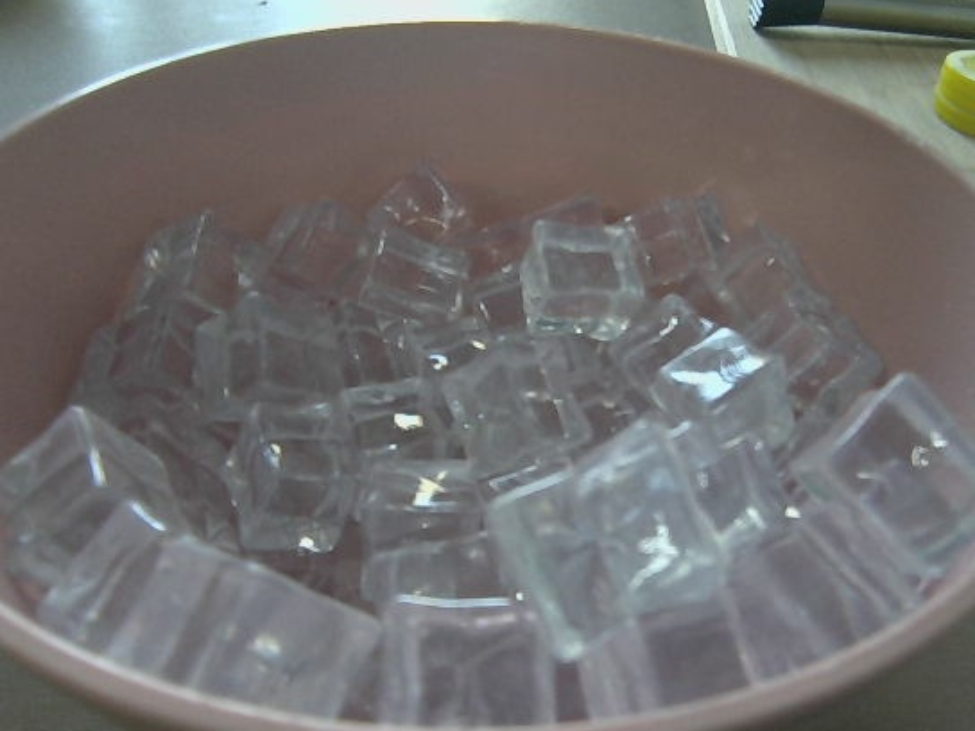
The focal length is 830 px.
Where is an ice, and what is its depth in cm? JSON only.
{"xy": [583, 287], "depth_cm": 20.9}
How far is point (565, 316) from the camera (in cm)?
20.5
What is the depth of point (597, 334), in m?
0.202
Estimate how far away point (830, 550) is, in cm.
12.5
